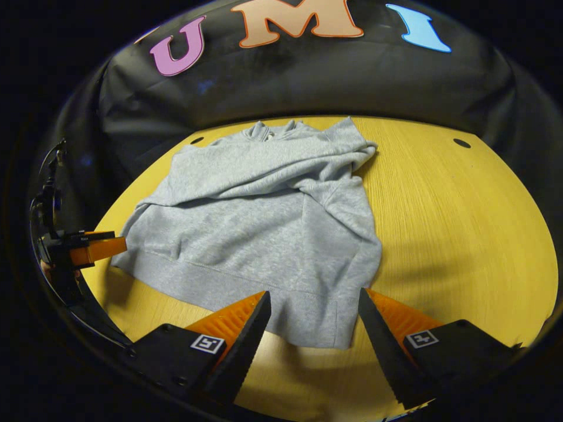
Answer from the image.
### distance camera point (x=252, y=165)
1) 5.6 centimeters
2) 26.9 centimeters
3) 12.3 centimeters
2

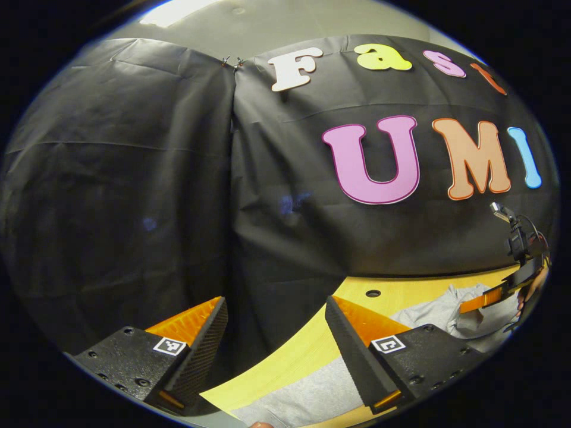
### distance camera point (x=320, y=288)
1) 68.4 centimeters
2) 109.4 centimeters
1

